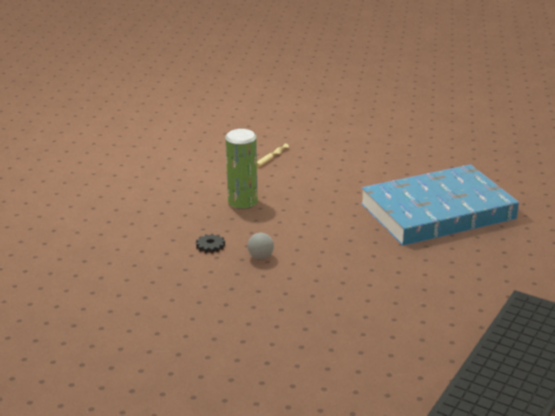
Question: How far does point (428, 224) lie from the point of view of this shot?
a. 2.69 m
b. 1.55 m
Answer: b.

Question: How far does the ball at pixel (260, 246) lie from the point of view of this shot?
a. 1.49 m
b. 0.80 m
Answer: a.

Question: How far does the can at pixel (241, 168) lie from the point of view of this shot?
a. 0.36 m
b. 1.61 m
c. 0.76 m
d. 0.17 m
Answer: b.

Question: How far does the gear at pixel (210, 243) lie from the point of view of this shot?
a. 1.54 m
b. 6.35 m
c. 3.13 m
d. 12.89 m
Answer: a.

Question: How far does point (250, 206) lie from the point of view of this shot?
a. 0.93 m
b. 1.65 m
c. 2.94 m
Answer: b.

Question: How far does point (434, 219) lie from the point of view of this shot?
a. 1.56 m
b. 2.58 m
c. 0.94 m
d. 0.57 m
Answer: a.

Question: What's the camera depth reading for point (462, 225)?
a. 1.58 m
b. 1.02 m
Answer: a.

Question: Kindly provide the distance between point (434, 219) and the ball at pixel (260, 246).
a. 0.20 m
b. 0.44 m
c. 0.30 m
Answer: c.

